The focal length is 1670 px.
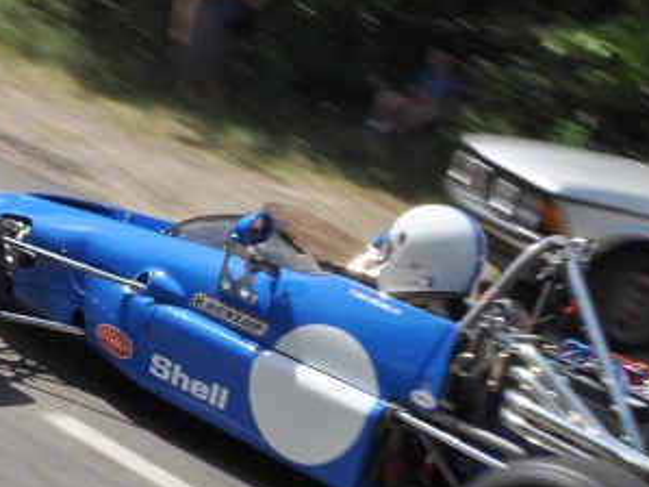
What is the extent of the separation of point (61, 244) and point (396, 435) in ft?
5.93

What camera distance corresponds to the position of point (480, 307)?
572cm

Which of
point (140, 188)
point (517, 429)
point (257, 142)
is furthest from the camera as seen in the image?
point (257, 142)

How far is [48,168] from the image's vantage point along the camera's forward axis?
1156cm

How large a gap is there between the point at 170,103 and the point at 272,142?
1.14 metres

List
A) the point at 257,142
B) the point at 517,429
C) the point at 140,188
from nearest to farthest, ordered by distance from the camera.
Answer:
the point at 517,429 → the point at 140,188 → the point at 257,142

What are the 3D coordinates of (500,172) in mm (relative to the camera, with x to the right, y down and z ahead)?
(996, -399, 9497)

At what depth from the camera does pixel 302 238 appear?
21.3 ft

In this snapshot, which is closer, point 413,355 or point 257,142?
point 413,355

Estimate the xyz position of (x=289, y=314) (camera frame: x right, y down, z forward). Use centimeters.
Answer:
(-12, 25, 595)

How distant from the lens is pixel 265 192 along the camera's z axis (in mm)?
12109

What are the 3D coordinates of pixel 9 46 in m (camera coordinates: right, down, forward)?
(-2.86, -1.78, 15.41)

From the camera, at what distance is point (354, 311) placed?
5.83m

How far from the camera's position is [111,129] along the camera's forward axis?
13118mm

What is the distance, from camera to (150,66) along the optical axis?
15.5 m

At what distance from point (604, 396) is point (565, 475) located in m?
1.15

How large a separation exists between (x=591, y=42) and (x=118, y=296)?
751 cm

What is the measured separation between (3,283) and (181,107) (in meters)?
7.97

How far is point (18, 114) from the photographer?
13.1m

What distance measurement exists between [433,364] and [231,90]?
9686 millimetres

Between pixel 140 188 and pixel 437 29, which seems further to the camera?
pixel 437 29

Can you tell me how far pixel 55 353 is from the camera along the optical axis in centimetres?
696
